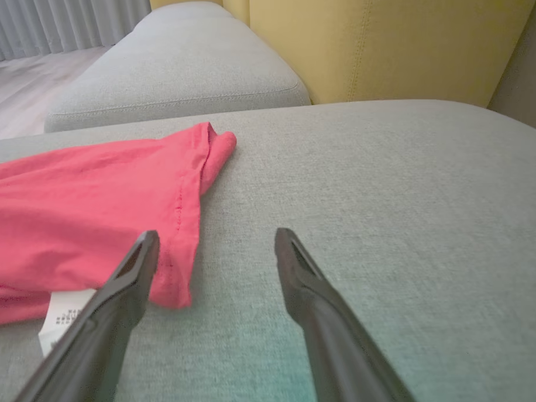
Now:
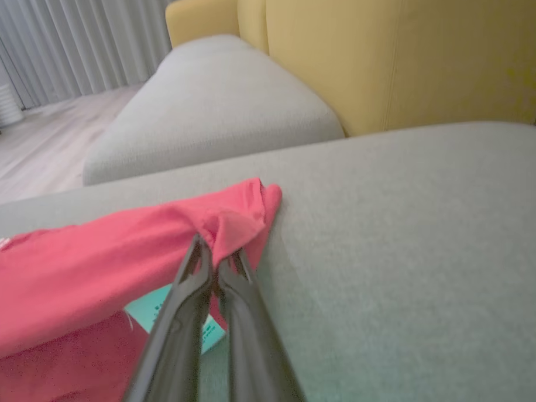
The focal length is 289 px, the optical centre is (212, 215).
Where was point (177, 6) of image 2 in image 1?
out of view
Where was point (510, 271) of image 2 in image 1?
[431, 213]
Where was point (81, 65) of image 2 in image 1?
[51, 19]
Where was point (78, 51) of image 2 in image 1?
[48, 4]
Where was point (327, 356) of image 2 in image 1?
[257, 273]
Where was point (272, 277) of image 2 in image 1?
[217, 210]
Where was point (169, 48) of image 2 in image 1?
[148, 11]
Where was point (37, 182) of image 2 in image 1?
out of view
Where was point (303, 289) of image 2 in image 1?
[244, 221]
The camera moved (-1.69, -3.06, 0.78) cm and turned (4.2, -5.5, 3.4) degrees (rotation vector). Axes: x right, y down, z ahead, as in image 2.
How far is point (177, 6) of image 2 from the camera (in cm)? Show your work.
In image 1: out of view, so can't triangulate
Estimated depth ≈ 240.5 cm
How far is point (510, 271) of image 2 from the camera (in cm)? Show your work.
In image 1: (431, 213)
Lens distortion: too large to triangulate
Estimated depth ≈ 16.6 cm
